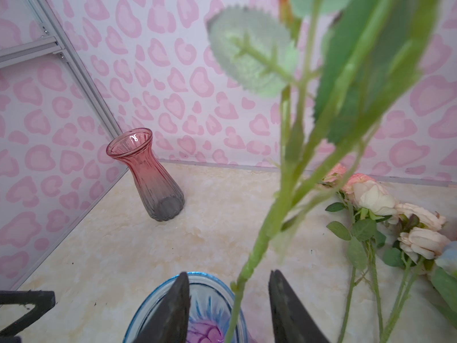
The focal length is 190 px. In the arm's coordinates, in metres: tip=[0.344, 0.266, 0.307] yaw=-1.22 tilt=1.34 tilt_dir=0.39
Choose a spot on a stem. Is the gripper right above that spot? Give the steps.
Stem: at (352, 279)
Spot straight below the gripper: (248, 330)
Offset right in the picture ≈ 0.168 m
Offset up in the picture ≈ 0.102 m
Picture right, in the arm's axes = (cos(yaw), sin(yaw)) = (cos(-1.22), sin(-1.22)) = (0.344, -0.939)
Picture up, in the arm's axes = (-sin(yaw), cos(yaw)) = (0.939, 0.344)
Move = offset right · picture right + offset up · picture up = 0.168 · (0.344, -0.939) + 0.102 · (0.939, 0.344) = (0.154, -0.123) m
Target = tip + move = (0.344, 0.266) + (0.154, -0.123) = (0.498, 0.143) m
Length of the move = √(0.154² + (-0.123)²) = 0.197 m
Lined up (within 0.02 m)? 0.197 ≥ 0.02, so no
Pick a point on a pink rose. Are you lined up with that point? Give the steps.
Pink rose: at (358, 177)
Spot straight below the gripper: (248, 330)
Offset right in the picture ≈ 0.254 m
Offset up in the picture ≈ 0.276 m
Picture right, in the arm's axes = (cos(yaw), sin(yaw)) = (cos(-1.22), sin(-1.22)) = (0.344, -0.939)
Picture up, in the arm's axes = (-sin(yaw), cos(yaw)) = (0.939, 0.344)
Move = offset right · picture right + offset up · picture up = 0.254 · (0.344, -0.939) + 0.276 · (0.939, 0.344) = (0.347, -0.144) m
Target = tip + move = (0.344, 0.266) + (0.347, -0.144) = (0.691, 0.122) m
Length of the move = √(0.347² + (-0.144)²) = 0.376 m
Lined up (within 0.02 m)? 0.376 ≥ 0.02, so no
